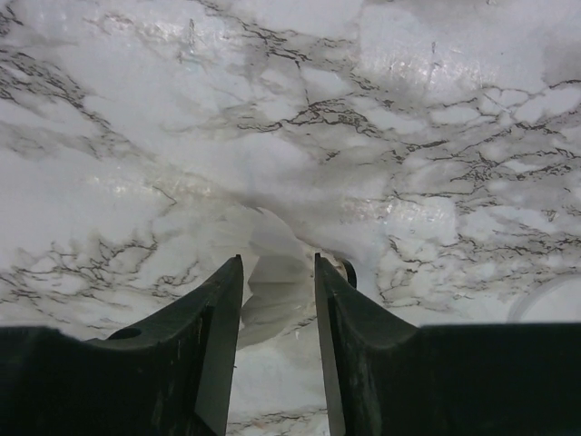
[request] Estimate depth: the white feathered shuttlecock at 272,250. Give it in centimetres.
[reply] 19.2 centimetres
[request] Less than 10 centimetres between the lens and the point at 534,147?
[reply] no
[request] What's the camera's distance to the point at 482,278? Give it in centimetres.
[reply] 21.4 centimetres
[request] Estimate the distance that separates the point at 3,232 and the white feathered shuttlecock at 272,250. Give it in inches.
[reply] 5.5 inches
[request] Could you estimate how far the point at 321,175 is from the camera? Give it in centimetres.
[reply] 18.3 centimetres
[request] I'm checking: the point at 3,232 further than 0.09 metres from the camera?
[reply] yes
